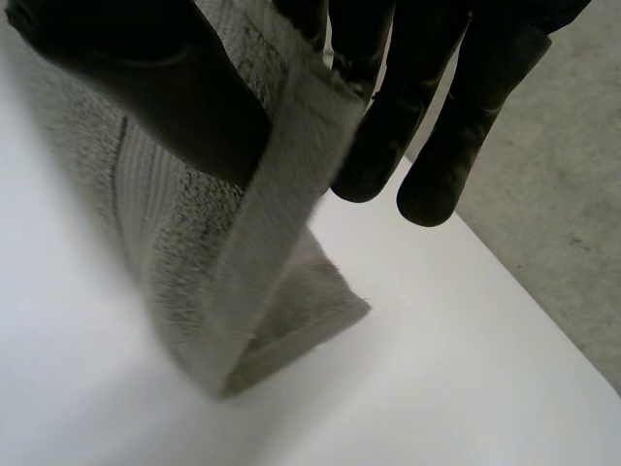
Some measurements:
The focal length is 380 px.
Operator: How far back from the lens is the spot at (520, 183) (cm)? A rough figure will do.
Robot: About 61 centimeters from the camera.
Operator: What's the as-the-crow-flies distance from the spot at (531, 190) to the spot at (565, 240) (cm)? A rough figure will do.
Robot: About 9 centimeters, straight-line.
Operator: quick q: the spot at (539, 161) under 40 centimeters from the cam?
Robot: No.
